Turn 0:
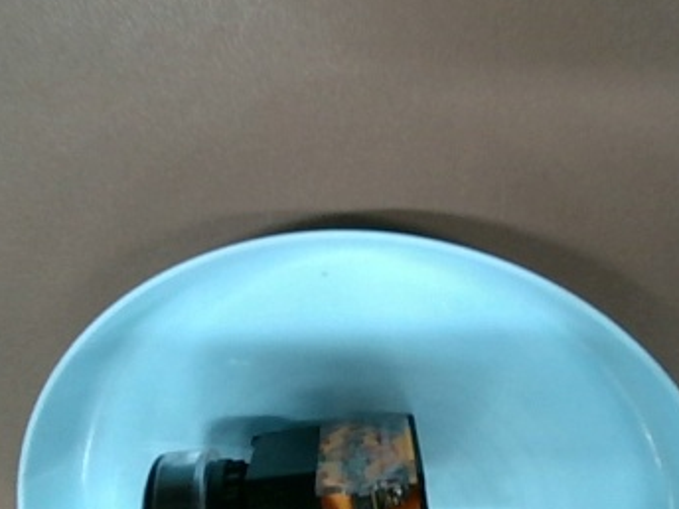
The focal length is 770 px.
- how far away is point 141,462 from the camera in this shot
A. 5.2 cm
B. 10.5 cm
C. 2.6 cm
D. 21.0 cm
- D. 21.0 cm
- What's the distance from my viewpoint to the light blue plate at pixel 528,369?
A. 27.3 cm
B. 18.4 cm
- B. 18.4 cm
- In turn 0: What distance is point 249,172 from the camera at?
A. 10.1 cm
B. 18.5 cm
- B. 18.5 cm
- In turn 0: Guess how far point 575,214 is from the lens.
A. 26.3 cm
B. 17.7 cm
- B. 17.7 cm
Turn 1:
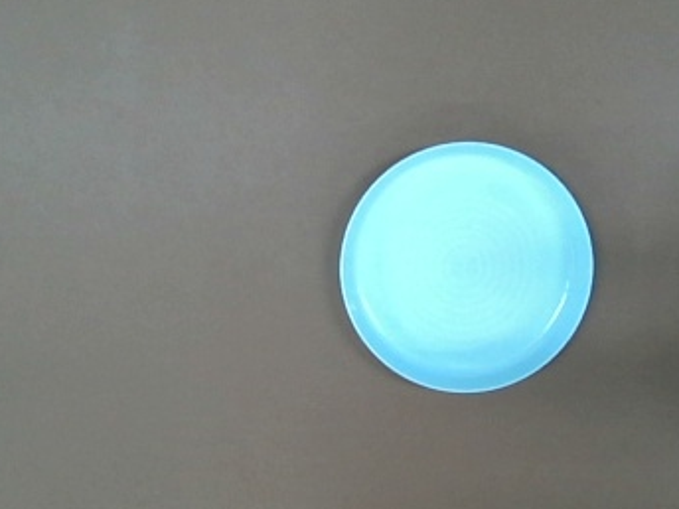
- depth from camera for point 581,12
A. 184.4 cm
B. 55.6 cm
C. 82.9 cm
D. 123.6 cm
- B. 55.6 cm
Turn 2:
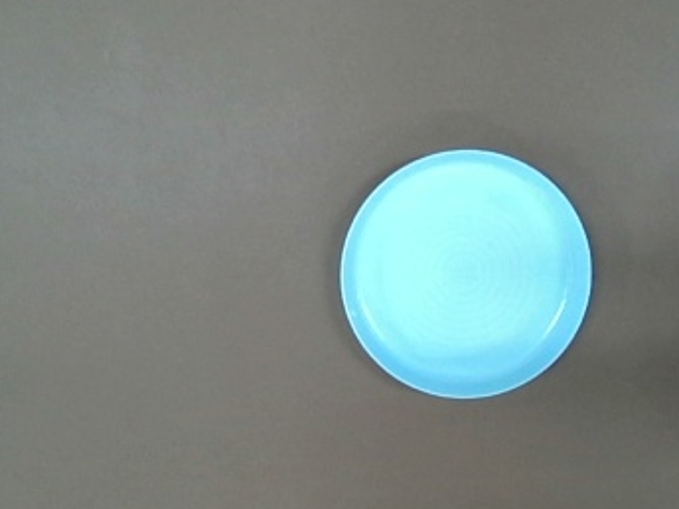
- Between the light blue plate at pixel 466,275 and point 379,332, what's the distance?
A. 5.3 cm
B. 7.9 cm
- B. 7.9 cm
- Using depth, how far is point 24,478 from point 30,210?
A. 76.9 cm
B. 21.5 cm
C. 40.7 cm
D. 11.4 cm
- B. 21.5 cm
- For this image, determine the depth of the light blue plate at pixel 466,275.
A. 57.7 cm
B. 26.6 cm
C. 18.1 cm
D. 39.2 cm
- A. 57.7 cm
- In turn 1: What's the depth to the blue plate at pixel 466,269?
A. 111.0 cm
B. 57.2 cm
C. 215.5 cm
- B. 57.2 cm
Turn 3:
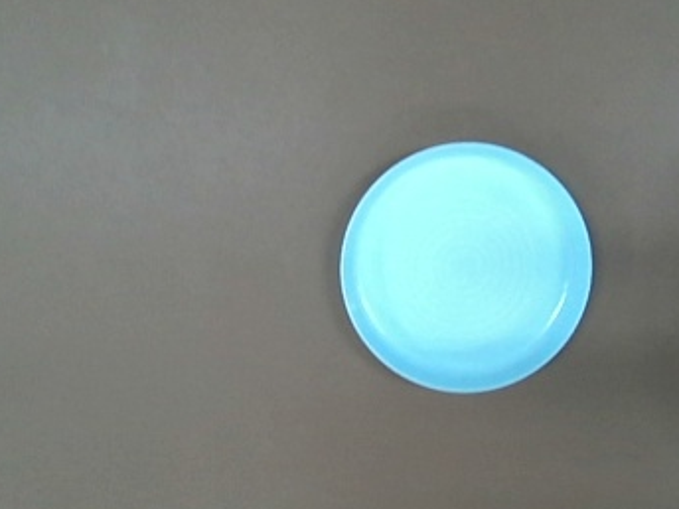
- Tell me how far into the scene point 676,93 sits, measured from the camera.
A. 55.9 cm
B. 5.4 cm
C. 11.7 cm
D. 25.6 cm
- A. 55.9 cm
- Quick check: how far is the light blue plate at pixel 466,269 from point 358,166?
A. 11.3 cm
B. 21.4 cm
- A. 11.3 cm
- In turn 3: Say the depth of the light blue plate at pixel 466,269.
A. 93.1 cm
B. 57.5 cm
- B. 57.5 cm
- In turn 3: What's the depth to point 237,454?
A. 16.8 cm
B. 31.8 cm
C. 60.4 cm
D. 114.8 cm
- C. 60.4 cm
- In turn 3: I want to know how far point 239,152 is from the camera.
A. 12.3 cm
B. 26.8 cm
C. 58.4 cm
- C. 58.4 cm
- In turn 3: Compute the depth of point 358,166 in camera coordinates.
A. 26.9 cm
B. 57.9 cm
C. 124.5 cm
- B. 57.9 cm
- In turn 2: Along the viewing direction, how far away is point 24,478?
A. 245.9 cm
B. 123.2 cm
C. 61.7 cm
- C. 61.7 cm
